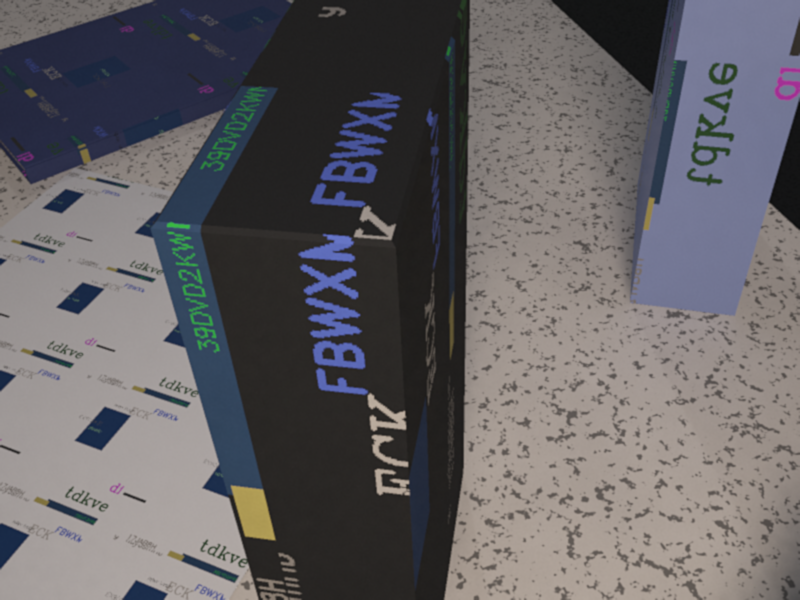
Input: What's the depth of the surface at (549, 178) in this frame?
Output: Roughly 44.2 cm from the viewpoint.
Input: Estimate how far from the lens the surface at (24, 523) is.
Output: It's roughly 30.1 cm from the lens.
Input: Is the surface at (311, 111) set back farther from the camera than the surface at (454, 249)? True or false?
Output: false
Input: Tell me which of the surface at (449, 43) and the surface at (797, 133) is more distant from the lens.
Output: I think the surface at (797, 133).
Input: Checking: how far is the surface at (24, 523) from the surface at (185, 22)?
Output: Around 37.4 cm.
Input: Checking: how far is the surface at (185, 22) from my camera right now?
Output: Roughly 57.2 cm from the viewpoint.
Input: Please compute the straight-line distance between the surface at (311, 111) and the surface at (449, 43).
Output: Somewhere around 3.5 cm.
